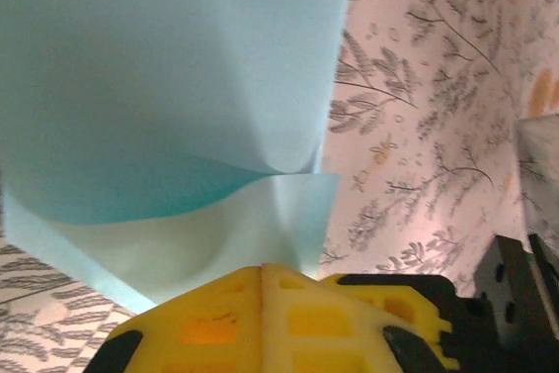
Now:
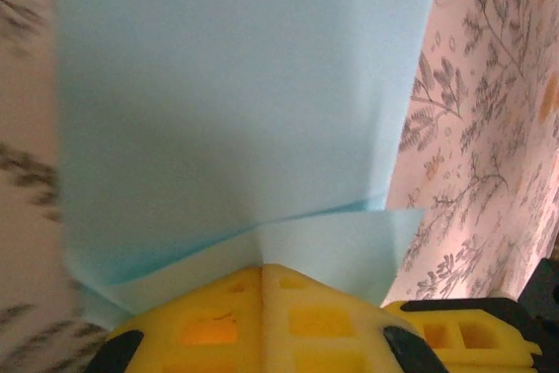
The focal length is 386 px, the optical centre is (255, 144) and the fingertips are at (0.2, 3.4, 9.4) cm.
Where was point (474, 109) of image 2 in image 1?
[432, 99]
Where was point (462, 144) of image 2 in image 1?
[420, 133]
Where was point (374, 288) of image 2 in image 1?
[305, 255]
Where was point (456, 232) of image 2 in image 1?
[423, 220]
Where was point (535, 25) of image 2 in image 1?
[509, 20]
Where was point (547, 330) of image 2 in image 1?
[471, 311]
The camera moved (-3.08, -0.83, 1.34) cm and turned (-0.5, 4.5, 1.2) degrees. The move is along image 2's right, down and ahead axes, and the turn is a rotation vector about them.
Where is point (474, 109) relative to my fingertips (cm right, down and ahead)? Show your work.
In image 1: (432, 99)
Lens distortion: small
With the camera's turn undone = (432, 99) rotated by (0.5, -4.5, -1.2) degrees = (396, 94)
Disparity in x = 396 - 474 = -78 px
Pixels from centre = 396 - 255 = 141 px
Depth = (focal length * move right - pixels from centre * move ahead) / disparity = (386 * (-3.08) - 141 * 1.34) / (-78) = (-1188.88 - 188.94) / (-78) = -1377.82 / (-78) = 17.7 cm
Right of the camera ~ 10.2 cm
Down from the camera ~ -1.6 cm
From the fingertips = (right, down, depth) - fingertips = (10.2, -1.6, 17.7) - (0.2, 3.4, 9.4) = (10.0, -5.0, 8.3) cm
If I closed now, would that point be between the fingertips? no
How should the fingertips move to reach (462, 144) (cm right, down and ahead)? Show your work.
In image 1: (420, 133)
Lens distortion: small
With the camera's turn undone = (420, 133) rotated by (0.5, -4.5, -1.2) degrees = (385, 127)
Disparity in x = 385 - 462 = -77 px
Pixels from centre = 385 - 255 = 130 px
Depth = (focal length * move right - pixels from centre * move ahead) / disparity = (386 * (-3.08) - 130 * 1.34) / (-77) = (-1188.88 - 174.2) / (-77) = -1363.08 / (-77) = 17.7 cm
Right of the camera = (x - centre x) * depth / focal length = (462 - 255) * 17.7 / 386 = 9.5 cm
Down from the camera = (y - centre y) * depth / focal length = (144 - 144) * 17.7 / 386 = 0.0 cm
From the fingertips = (right, down, depth) - fingertips = (9.5, 0.0, 17.7) - (0.2, 3.4, 9.4) = (9.3, -3.4, 8.3) cm
If I closed now, would that point be between the fingertips? no
